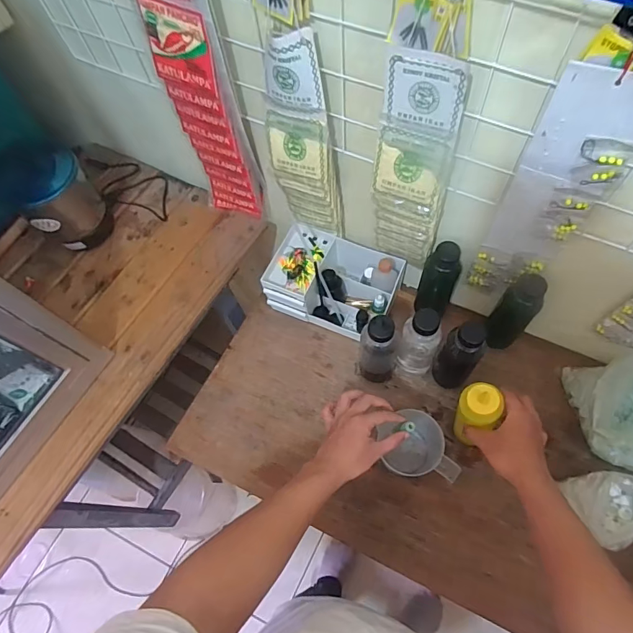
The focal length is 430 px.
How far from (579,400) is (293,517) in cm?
53.6

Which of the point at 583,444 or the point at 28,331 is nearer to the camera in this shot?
the point at 28,331

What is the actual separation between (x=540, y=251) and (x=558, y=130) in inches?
8.03

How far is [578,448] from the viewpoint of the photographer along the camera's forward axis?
2.253 ft

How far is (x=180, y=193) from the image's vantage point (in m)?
0.914

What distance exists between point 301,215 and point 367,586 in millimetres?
1076

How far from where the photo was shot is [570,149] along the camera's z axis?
0.458m

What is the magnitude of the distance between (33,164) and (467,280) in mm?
898

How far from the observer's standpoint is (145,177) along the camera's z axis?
942 mm

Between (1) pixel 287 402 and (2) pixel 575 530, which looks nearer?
(2) pixel 575 530

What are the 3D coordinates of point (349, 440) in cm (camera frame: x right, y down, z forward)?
(4.6, 17.4, 57.1)

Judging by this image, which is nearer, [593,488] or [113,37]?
[593,488]

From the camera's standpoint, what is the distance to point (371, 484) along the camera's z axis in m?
0.694

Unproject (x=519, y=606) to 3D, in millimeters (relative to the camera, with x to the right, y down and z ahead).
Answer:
(311, 443, 588)

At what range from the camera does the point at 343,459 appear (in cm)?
55.6

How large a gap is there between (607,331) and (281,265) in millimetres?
566

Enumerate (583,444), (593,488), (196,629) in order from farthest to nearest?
1. (583,444)
2. (593,488)
3. (196,629)

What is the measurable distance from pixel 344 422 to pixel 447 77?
42.8 centimetres

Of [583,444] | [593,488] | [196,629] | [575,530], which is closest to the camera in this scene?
[196,629]

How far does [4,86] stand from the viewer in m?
0.845

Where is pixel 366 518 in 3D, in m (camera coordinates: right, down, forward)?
(0.084, 0.338, 0.673)

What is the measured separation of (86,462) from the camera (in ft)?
2.263

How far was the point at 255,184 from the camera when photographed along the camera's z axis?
0.806 meters
